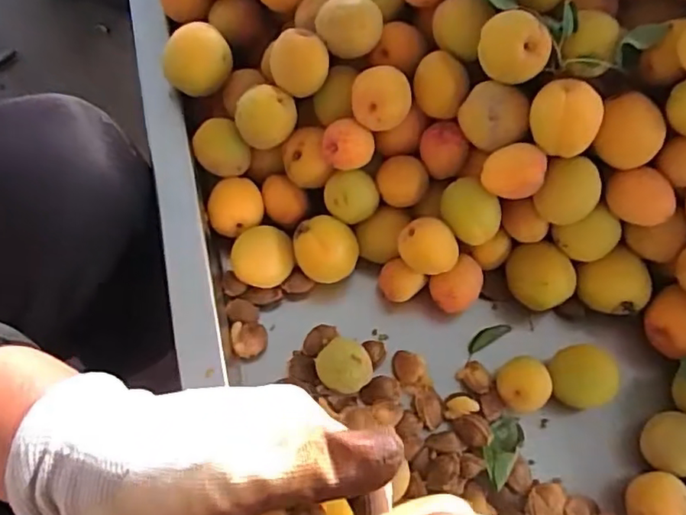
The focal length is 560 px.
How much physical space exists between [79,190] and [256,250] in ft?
0.366

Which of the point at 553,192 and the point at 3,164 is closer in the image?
the point at 3,164

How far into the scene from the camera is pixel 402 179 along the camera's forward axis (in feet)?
1.211

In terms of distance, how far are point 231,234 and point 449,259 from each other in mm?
146

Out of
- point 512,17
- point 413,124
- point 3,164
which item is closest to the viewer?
point 3,164

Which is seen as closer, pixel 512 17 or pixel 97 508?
pixel 97 508

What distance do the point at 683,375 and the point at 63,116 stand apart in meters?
0.402

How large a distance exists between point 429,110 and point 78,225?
22.3 centimetres

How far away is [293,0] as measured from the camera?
38.1cm

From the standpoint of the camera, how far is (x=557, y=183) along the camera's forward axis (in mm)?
344

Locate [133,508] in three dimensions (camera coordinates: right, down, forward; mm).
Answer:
(-72, 86, 193)

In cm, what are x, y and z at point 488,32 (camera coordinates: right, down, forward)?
(8.4, -13.0, 32.6)

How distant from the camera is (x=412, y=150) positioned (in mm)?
378

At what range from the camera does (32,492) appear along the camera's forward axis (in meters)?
0.203

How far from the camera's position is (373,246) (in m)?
0.385

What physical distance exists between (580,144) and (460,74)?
0.275ft

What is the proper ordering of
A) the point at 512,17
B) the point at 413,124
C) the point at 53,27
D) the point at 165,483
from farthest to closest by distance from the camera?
the point at 53,27, the point at 413,124, the point at 512,17, the point at 165,483

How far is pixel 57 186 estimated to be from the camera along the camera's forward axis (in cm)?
30.1

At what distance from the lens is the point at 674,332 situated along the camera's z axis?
0.369 m

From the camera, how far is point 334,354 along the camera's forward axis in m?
0.346

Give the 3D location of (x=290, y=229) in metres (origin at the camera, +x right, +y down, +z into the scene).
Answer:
(-0.036, -0.019, 0.385)

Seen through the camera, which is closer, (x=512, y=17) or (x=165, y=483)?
(x=165, y=483)

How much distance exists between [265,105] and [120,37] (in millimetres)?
769
